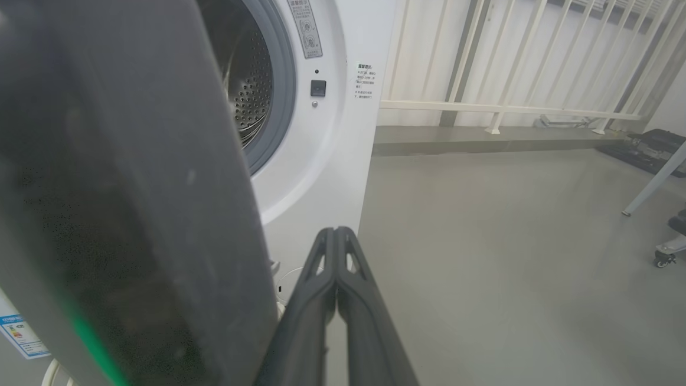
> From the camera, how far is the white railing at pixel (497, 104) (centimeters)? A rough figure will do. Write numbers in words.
one hundred forty-nine centimetres
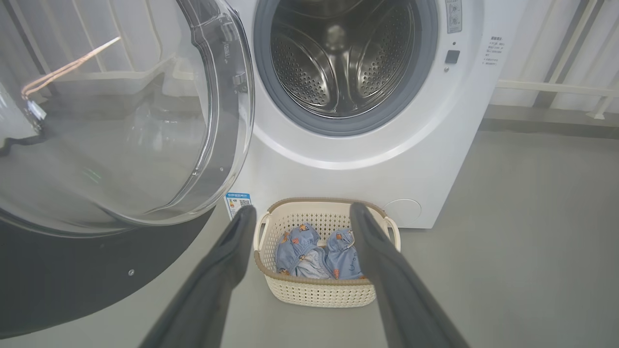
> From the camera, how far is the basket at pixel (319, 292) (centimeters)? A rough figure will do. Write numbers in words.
forty-four centimetres
